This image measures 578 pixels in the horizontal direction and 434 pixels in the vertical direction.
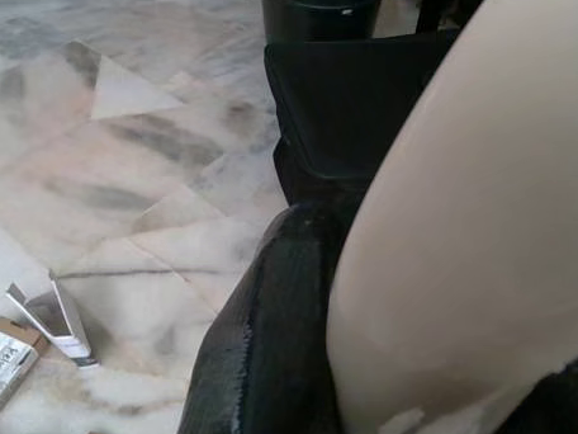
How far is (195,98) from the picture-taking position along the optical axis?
3.905 feet

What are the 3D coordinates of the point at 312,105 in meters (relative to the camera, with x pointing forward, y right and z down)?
(0.794, 0.037, -0.171)

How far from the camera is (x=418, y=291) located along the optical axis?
0.065 meters

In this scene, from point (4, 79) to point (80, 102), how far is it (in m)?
0.213

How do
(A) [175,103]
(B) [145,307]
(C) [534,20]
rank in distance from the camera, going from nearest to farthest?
1. (C) [534,20]
2. (B) [145,307]
3. (A) [175,103]

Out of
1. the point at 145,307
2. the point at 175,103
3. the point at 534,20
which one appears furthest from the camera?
the point at 175,103

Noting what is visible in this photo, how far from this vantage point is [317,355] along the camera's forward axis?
61 mm

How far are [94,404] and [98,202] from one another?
38.7 cm

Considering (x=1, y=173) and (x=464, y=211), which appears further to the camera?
(x=1, y=173)

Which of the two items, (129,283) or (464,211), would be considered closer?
(464,211)

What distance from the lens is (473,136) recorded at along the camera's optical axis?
0.056 metres

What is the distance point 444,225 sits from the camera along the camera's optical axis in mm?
60

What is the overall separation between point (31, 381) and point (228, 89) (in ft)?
2.416

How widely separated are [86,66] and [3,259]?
0.563 m

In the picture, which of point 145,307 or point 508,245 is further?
point 145,307

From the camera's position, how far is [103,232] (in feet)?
3.100

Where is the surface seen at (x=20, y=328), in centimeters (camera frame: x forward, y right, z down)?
(79.3, -40.6, 16.8)

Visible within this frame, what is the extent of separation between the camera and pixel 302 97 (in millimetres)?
806

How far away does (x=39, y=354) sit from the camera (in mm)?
796

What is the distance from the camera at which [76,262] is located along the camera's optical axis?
906 millimetres

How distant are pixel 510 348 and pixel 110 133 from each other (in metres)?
1.139

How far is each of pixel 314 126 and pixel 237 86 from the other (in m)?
0.510

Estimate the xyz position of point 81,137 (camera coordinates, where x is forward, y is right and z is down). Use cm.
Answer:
(110.0, -43.8, -16.8)
